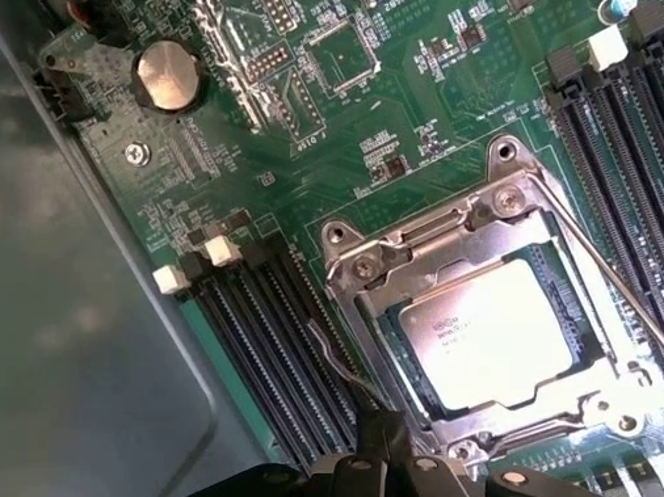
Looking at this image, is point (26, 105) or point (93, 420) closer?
point (93, 420)

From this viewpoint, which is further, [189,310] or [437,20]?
[189,310]

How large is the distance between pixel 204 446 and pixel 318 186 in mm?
92

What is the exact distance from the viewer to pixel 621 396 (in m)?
0.15

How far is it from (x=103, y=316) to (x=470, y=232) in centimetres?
11.1

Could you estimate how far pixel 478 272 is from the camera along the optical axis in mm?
151

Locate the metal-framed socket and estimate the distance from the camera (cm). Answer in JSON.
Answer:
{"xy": [369, 290], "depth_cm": 16.0}

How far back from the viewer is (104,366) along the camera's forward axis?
0.14 m

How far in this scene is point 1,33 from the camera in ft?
0.54

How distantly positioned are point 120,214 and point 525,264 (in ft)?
0.43

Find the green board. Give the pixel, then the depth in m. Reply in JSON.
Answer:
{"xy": [356, 129], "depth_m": 0.156}

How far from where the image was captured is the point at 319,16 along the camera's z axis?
0.495 feet

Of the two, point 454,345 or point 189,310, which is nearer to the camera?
point 454,345

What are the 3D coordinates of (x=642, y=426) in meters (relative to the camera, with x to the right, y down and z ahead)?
(0.098, 0.056, 0.158)

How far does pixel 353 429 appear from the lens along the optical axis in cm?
17.8

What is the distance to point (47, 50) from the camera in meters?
0.17

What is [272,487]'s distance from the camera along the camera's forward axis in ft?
0.32

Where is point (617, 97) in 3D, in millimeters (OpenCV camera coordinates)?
(75, -40, 135)

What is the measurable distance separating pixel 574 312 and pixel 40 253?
0.15 meters
